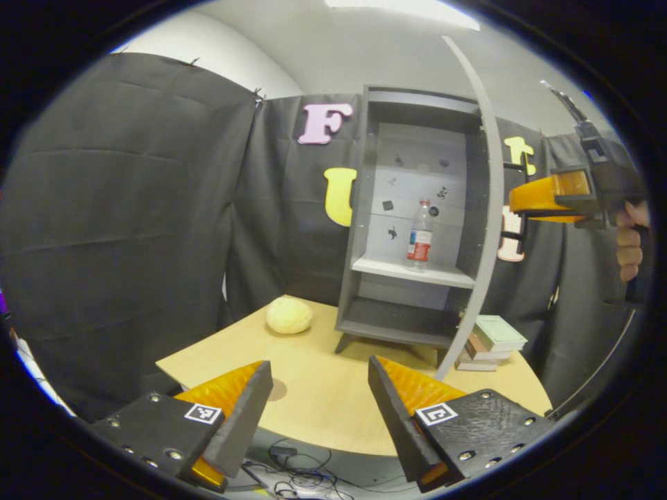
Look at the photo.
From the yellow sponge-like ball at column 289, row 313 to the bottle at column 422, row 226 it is 0.56 meters.
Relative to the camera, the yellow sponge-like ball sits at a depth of 0.77 meters.
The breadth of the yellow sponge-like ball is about 0.17 meters.
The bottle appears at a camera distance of 0.59 meters.
